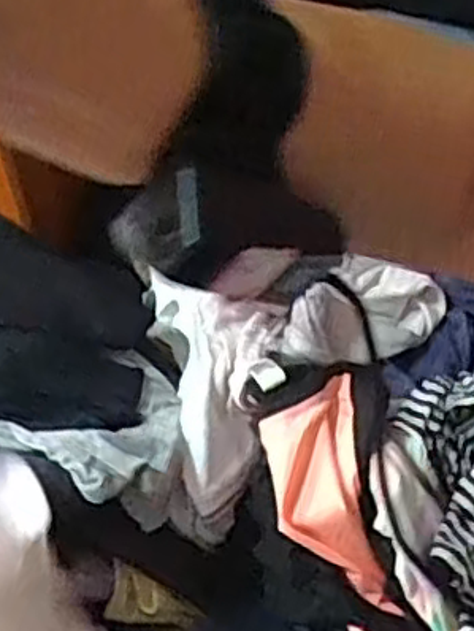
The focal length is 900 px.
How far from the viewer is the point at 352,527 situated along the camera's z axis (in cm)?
72.0

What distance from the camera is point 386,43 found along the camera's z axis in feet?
1.00

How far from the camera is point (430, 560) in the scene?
0.67m

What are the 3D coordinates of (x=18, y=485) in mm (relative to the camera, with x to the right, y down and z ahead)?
(-74, 57, 307)

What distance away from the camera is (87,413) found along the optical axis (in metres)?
0.75

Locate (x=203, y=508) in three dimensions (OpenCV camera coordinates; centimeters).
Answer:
(-2.8, 15.8, 75.5)

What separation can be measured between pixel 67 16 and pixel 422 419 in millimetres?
560

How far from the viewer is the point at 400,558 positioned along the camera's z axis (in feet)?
2.21

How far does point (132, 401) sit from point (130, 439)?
4.5cm

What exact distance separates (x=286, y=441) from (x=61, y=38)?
521 millimetres

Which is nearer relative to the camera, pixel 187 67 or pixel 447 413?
pixel 187 67

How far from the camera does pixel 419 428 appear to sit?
0.73 meters

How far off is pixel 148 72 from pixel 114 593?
0.61m

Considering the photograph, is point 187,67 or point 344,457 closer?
point 187,67

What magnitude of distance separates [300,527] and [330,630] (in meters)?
0.10

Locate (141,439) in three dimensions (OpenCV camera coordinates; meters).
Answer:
(-0.076, 0.098, 0.723)

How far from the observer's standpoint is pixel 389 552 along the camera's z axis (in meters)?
0.67

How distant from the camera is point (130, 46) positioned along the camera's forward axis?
0.25 meters

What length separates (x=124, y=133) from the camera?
25.5 centimetres

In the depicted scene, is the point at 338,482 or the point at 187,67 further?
the point at 338,482
